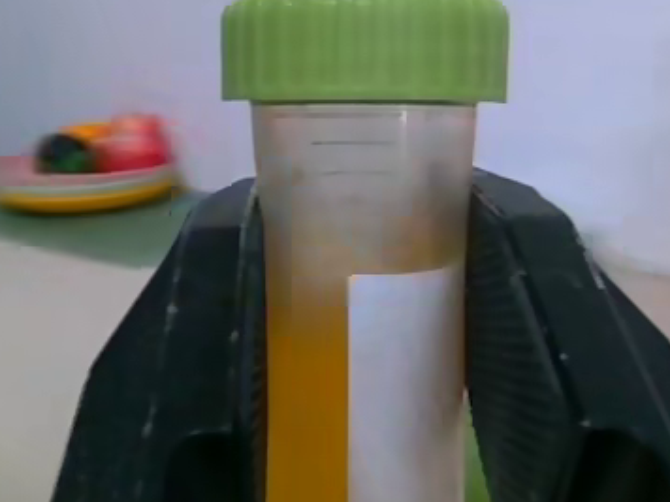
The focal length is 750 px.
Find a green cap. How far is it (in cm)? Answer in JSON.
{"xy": [343, 42], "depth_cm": 7.8}
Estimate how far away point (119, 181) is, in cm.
72.1
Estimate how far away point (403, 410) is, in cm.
8.6
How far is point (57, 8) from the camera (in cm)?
84.8
